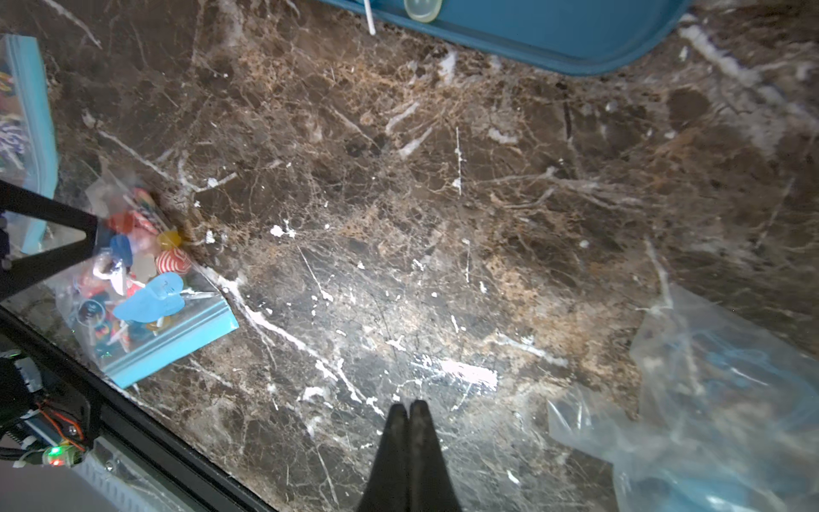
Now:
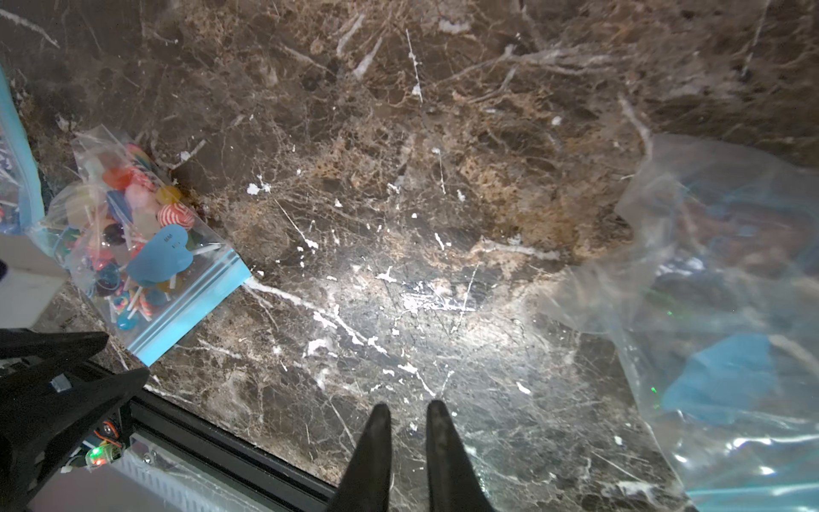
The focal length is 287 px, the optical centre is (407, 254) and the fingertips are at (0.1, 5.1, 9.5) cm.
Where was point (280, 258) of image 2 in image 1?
[291, 302]
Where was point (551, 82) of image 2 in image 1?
[584, 209]
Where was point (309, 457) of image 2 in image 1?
[284, 498]
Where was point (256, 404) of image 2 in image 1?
[239, 435]
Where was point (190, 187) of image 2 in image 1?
[211, 212]
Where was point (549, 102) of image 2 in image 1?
[580, 226]
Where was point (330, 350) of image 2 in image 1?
[327, 400]
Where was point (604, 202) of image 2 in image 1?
[616, 325]
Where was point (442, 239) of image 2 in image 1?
[458, 323]
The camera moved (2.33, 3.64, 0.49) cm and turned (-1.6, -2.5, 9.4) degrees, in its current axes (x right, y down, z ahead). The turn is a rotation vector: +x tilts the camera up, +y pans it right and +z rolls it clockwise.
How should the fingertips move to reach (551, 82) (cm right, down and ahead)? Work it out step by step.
Match in image 1: (584, 209)
Lens distortion: small, but non-square pixels can throw off triangulation
Depth ~ 13.8 cm
Right of the camera ~ 6.9 cm
Down from the camera ~ -7.7 cm
From the fingertips = (right, down, depth) - fingertips = (6.9, -7.7, 13.8) - (0.1, 5.1, 9.5) = (6.8, -12.8, 4.3) cm
Is that point where the fingertips would close? no
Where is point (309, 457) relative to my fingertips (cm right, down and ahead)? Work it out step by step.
Match in image 1: (284, 498)
Lens distortion: small
With the camera's turn undone = (284, 498) rotated by (1.6, 2.5, -9.4) degrees = (340, 496)
Parallax in y = 496 - 457 = 39 px
Pixels from centre = 496 - 254 = 242 px
Depth = (focal length * move down - pixels from centre * move ahead) / parallax = (287 * 3.64 - 242 * 0.49) / 39 = (1044.68 - 118.58) / 39 = 926.1 / 39 = 23.7 cm
Right of the camera ~ -8.1 cm
Down from the camera ~ 15.7 cm
From the fingertips = (right, down, depth) - fingertips = (-8.1, 15.7, 23.7) - (0.1, 5.1, 9.5) = (-8.2, 10.6, 14.2) cm
Is that point where the fingertips would close? no
